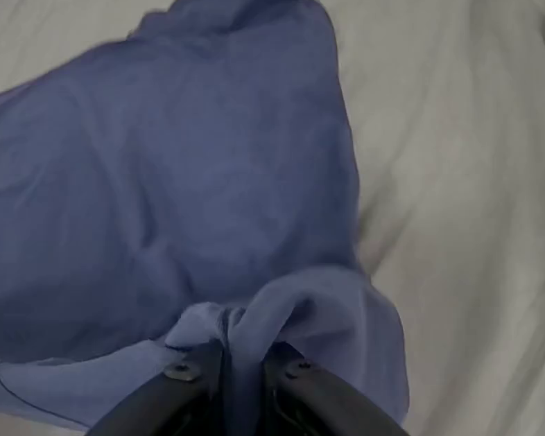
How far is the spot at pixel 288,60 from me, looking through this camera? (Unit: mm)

343 mm

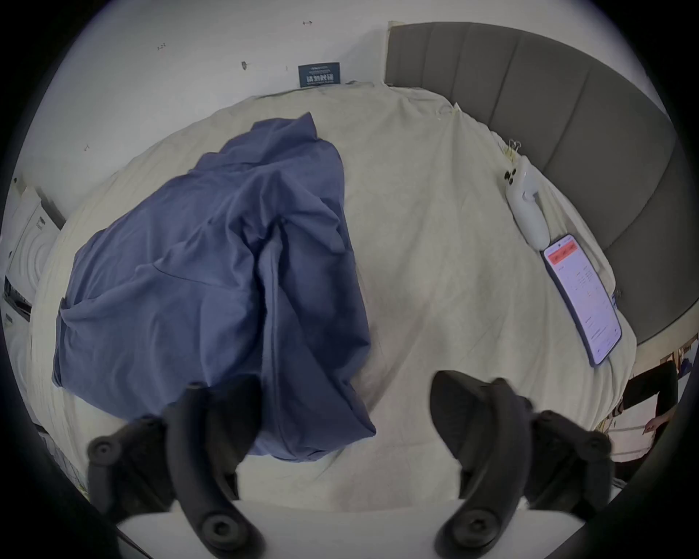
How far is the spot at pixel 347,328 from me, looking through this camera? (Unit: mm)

163 mm

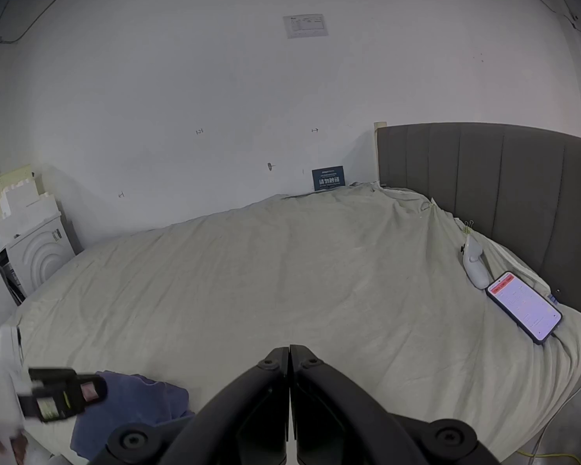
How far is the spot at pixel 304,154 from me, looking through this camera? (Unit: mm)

1167 mm

